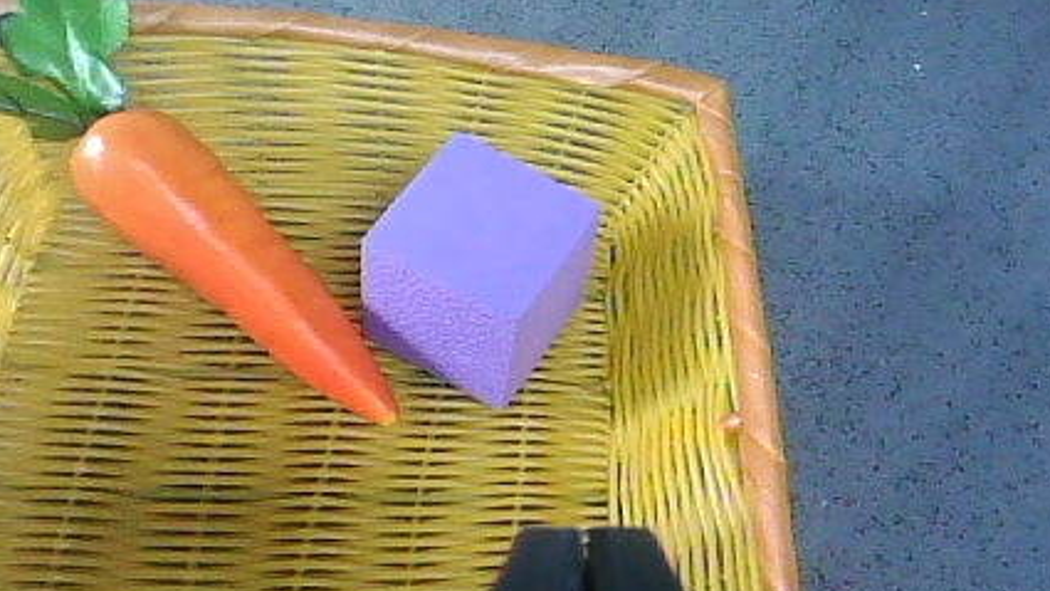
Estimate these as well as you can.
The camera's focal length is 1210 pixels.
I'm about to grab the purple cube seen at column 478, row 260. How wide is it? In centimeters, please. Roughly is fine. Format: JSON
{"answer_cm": 8}
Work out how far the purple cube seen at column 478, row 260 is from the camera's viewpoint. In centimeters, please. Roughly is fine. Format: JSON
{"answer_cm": 40}
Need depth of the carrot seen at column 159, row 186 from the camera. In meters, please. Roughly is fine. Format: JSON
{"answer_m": 0.40}
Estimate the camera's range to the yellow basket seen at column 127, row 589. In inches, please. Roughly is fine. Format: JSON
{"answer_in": 15}
